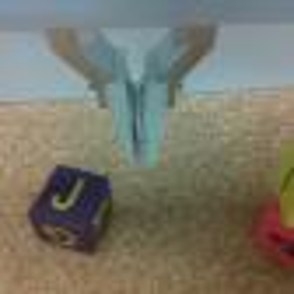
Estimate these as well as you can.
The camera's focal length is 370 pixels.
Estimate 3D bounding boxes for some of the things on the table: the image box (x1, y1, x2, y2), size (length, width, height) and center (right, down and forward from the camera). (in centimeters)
- purple letter cube: [28, 164, 112, 252]; [3.4, 3.4, 3.6]; [-4.2, 3.8, 21.4] cm

